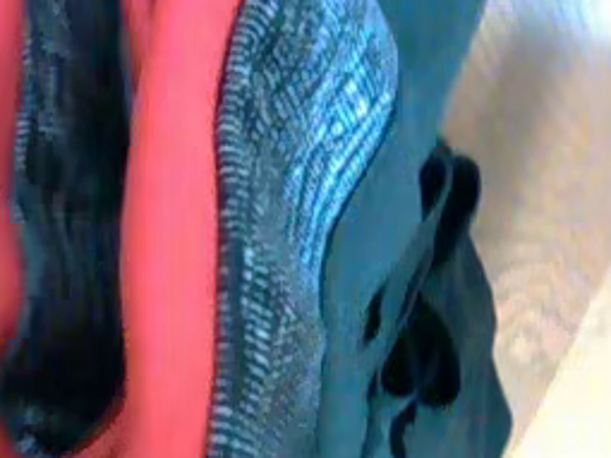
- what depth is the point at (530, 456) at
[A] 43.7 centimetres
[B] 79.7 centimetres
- [B]
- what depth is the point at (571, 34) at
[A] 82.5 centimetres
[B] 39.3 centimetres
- [B]
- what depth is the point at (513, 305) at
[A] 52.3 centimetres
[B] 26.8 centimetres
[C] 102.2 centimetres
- [A]
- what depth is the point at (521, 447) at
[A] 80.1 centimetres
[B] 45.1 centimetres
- [A]
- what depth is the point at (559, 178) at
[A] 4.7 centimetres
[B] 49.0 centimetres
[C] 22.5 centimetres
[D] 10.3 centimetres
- [B]
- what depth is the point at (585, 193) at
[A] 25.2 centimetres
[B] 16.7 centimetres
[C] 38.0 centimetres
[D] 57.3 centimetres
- [D]
